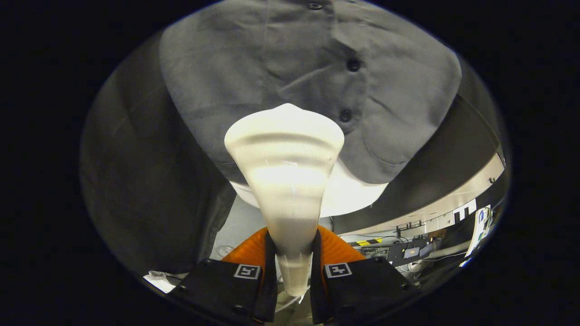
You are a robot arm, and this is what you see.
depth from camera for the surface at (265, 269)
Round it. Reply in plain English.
The camera is separated from the surface at (265, 269) by 7 cm.
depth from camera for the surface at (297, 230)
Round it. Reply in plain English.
The camera is separated from the surface at (297, 230) by 11 cm.
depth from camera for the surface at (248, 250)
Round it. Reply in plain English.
The camera is separated from the surface at (248, 250) by 9 cm.
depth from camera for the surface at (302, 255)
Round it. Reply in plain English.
The camera is separated from the surface at (302, 255) by 11 cm.
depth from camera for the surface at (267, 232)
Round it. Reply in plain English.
The camera is separated from the surface at (267, 232) by 12 cm.
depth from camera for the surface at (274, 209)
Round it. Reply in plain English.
The camera is separated from the surface at (274, 209) by 11 cm.
